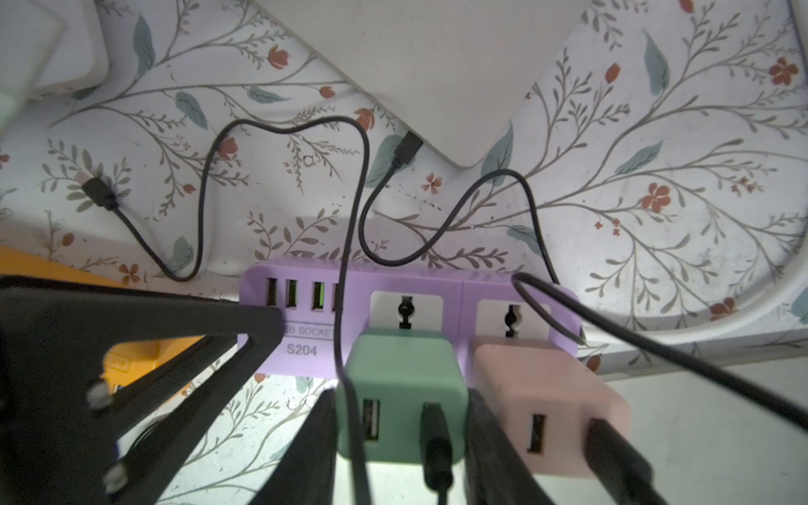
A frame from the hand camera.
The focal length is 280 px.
Up or down from the gripper's aim in the wrist cam: how far to the plug at [545, 397]? Use centimeters. Number only. Use signs: + is up.
Answer: 0.7
What lateral correction lines the TCP up with the plug at [545, 397]? Use centimeters. Number only. Positive means right.
Answer: 4.6
If the jaws kept going straight ahead, would they pass within 3 cm of the green charger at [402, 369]? (Y/N)
Answer: Y
